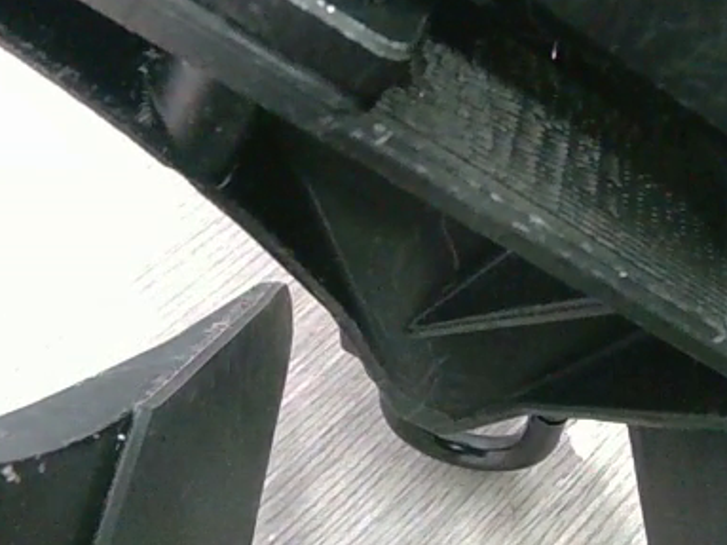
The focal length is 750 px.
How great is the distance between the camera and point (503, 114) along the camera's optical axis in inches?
2.34

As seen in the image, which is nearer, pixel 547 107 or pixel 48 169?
pixel 547 107

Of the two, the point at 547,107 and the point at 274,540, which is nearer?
the point at 547,107

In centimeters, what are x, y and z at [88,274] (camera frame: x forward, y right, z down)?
(23.0, -7.9, 0.0)

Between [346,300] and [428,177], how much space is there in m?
0.047

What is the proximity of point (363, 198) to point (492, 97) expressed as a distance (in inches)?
1.05

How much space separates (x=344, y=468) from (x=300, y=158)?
0.126 m

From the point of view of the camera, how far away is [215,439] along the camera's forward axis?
0.110 metres

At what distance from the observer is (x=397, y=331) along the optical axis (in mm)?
105

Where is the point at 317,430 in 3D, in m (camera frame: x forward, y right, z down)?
(0.196, -0.011, 0.040)

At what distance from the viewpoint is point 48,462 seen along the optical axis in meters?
0.069

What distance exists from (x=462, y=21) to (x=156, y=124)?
0.091 ft

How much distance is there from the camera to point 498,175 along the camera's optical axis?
0.184ft

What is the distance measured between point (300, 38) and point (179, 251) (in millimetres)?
187

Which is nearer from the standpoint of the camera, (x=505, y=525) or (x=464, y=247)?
(x=464, y=247)

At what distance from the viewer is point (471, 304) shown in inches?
3.50

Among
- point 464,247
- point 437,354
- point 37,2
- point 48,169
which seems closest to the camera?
point 37,2

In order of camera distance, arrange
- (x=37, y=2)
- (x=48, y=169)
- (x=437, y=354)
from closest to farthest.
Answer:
(x=37, y=2)
(x=437, y=354)
(x=48, y=169)

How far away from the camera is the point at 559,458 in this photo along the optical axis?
18.3 cm

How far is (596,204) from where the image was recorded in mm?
60

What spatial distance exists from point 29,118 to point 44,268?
63mm

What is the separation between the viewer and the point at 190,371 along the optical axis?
4.03 inches

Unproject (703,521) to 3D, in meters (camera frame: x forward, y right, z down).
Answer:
(0.095, 0.045, 0.033)
